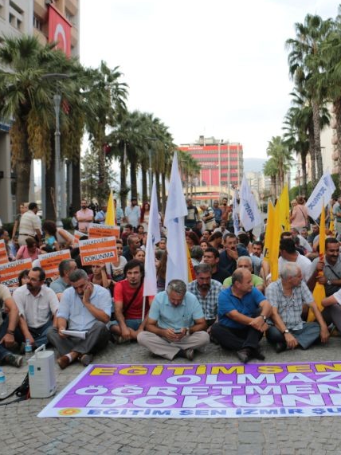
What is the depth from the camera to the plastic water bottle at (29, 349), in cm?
783.2
